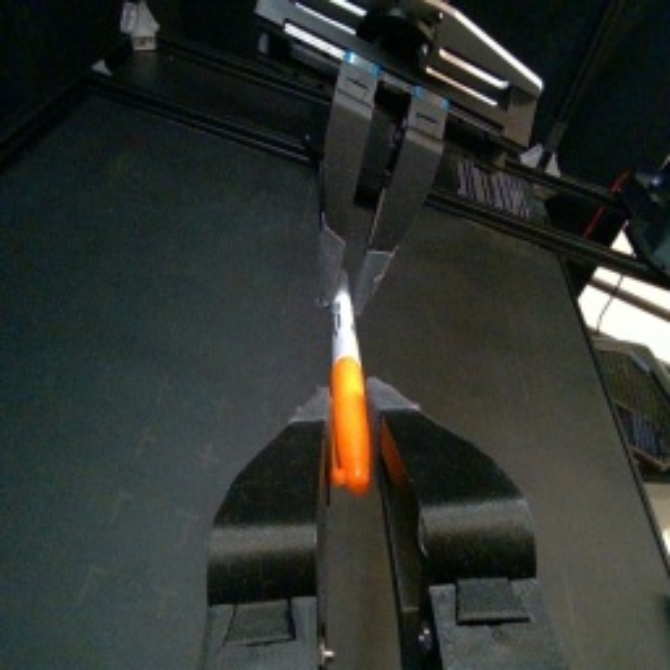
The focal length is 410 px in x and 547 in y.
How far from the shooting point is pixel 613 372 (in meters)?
0.785

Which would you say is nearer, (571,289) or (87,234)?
(87,234)

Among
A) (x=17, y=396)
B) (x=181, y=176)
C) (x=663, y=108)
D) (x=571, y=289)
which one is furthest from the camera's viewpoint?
(x=663, y=108)

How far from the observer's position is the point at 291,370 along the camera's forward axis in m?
0.403

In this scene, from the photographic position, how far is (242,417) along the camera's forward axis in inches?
14.22

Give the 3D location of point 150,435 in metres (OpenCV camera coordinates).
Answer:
(-0.150, 0.059, 0.333)

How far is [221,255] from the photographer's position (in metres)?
0.466

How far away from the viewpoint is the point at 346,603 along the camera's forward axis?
0.300 meters

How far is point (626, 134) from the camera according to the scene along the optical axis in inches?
28.50

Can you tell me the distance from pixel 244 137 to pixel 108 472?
42.4cm

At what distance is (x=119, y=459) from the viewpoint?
317 millimetres

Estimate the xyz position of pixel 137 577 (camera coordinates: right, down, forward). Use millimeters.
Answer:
(-134, 122, 277)

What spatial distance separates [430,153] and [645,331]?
1211 millimetres

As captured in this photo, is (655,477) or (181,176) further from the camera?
(655,477)

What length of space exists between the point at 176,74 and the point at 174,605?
24.88 inches

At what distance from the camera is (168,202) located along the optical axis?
0.495 meters

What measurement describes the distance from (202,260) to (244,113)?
28.6cm

